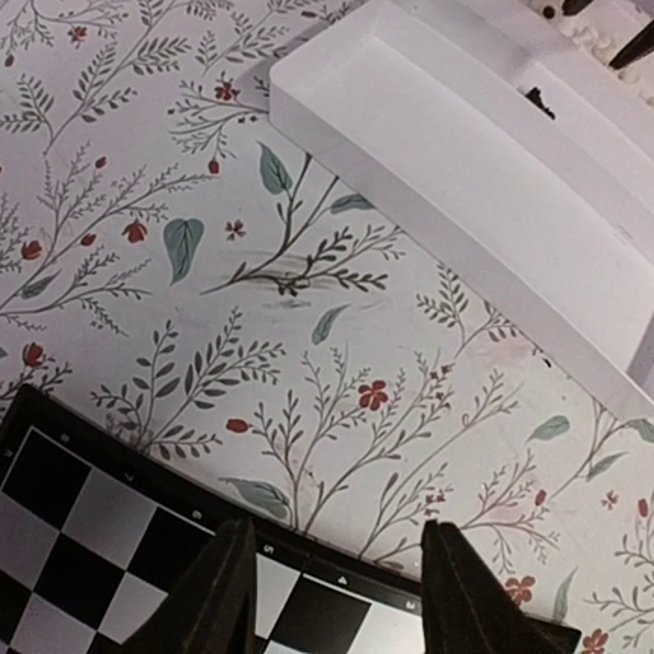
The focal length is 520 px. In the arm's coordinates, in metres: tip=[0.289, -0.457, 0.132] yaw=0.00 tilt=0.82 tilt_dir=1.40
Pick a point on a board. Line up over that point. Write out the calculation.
Board: at (74, 536)
Going straight down, the gripper lands at: (289, 502)
Gap right in the picture ≈ -0.090 m
Gap up in the picture ≈ -0.019 m
Picture right, in the arm's axes = (cos(yaw), sin(yaw)) = (cos(0.00), sin(0.00)) = (1.000, 0.000)
Picture up, in the arm's axes = (-sin(yaw), cos(yaw)) = (0.000, 1.000)
Move = gap right × picture right + gap up × picture up = -0.090 × (1.000, 0.000) + (-0.019) × (0.000, 1.000) = (-0.090, -0.019) m
New position = tip + move = (0.289, -0.457) + (-0.090, -0.019) = (0.199, -0.476) m
Length of the move = √((-0.090)² + (-0.019)²) = 0.092 m
Already lined up (within 0.02 m)? 0.092 ≥ 0.02, so no
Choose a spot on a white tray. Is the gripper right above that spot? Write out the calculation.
White tray: at (586, 221)
Going straight down, the gripper lands at: (289, 502)
Gap right in the picture ≈ 0.170 m
Gap up in the picture ≈ 0.148 m
Picture right, in the arm's axes = (cos(yaw), sin(yaw)) = (cos(0.00), sin(0.00)) = (1.000, 0.000)
Picture up, in the arm's axes = (-sin(yaw), cos(yaw)) = (0.000, 1.000)
Move = gap right × picture right + gap up × picture up = 0.170 × (1.000, 0.000) + 0.148 × (0.000, 1.000) = (0.170, 0.148) m
New position = tip + move = (0.289, -0.457) + (0.170, 0.148) = (0.459, -0.309) m
Length of the move = √(0.170² + 0.148²) = 0.225 m
Lined up (within 0.02 m)? 0.225 ≥ 0.02, so no
